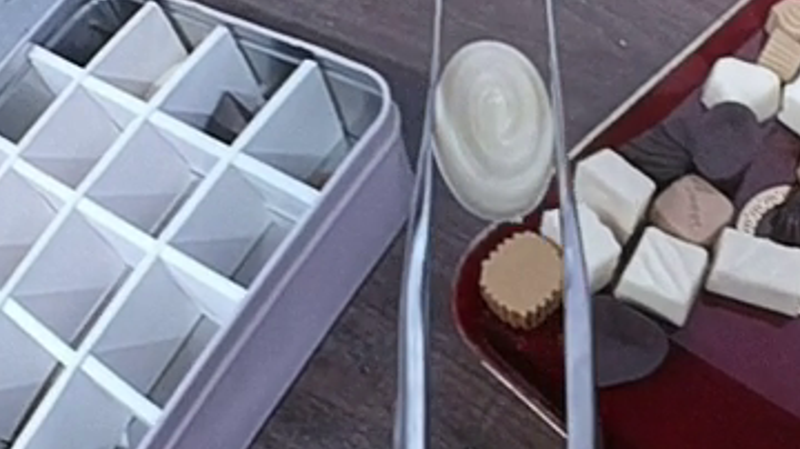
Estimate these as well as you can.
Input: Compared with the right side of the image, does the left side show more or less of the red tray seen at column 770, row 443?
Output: Less
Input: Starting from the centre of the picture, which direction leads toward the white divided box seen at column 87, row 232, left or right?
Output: Left
